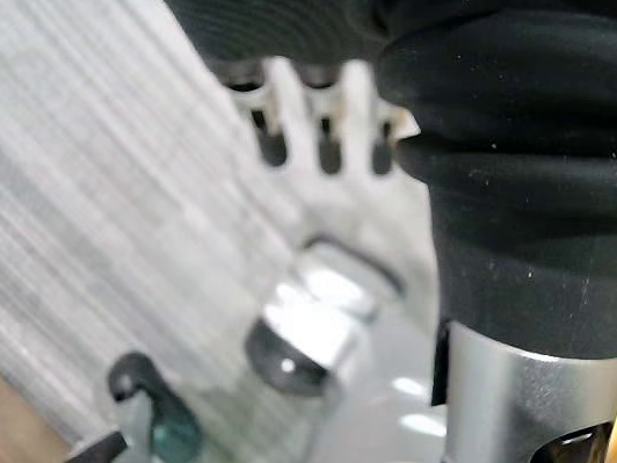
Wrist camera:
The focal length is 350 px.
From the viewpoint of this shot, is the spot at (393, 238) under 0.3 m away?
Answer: no
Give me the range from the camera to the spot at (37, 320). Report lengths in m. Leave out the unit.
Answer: 0.534
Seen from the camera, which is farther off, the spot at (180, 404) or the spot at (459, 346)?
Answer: spot at (180, 404)
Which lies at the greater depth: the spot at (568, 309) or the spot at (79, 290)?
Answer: spot at (79, 290)
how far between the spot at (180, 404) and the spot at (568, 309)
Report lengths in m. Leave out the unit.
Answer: 0.591
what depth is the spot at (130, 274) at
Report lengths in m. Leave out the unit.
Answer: 0.543
